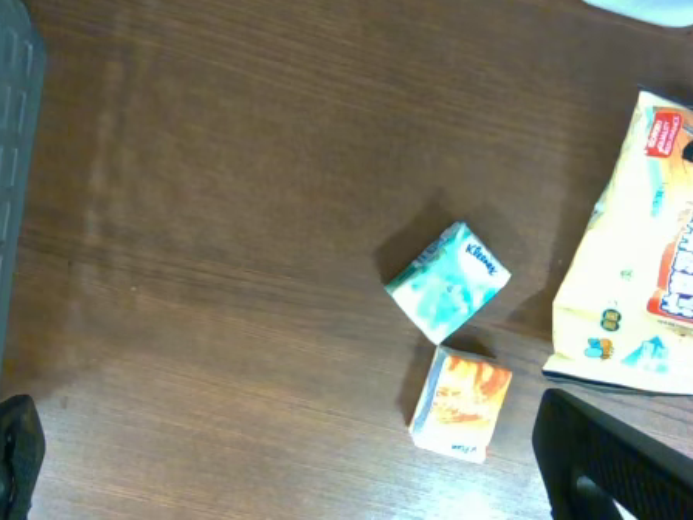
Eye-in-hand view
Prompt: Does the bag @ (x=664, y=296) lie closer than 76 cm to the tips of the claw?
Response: yes

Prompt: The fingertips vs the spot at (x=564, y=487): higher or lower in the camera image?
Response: higher

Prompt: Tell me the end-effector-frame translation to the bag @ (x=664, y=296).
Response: 25.1 cm to the right / 10.8 cm down / 21.6 cm forward

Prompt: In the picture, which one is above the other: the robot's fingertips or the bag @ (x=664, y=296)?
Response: the bag @ (x=664, y=296)

